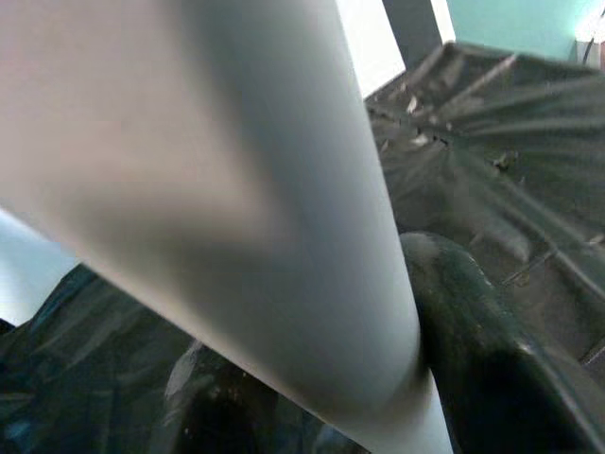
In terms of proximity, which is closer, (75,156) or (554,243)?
(75,156)

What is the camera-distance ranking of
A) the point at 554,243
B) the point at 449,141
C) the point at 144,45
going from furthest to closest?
1. the point at 449,141
2. the point at 554,243
3. the point at 144,45

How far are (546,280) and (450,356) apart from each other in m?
0.20

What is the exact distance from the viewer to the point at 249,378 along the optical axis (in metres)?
0.06

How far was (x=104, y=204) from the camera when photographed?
56mm

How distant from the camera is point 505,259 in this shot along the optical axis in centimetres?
24.2

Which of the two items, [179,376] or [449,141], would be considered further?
[449,141]

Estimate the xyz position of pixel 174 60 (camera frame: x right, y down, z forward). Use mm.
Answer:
(-16, -20, 47)

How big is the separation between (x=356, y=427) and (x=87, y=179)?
0.06m

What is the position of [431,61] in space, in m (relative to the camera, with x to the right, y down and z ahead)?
(0.185, -0.231, 0.548)

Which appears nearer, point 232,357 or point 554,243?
point 232,357

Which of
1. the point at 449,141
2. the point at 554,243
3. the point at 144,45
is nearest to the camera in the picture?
the point at 144,45

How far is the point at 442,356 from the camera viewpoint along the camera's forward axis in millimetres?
62

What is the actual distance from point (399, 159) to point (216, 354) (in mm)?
336

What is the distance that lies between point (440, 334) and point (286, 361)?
2.5 centimetres

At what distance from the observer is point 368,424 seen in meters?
0.07

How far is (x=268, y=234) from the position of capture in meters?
0.06

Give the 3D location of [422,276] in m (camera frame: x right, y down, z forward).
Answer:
(0.021, 0.010, 0.069)

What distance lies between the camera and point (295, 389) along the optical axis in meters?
0.07

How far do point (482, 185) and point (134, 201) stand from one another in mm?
297

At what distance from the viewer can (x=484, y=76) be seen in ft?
1.52

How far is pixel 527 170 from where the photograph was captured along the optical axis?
29.8cm

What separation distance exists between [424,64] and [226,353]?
57.9 centimetres
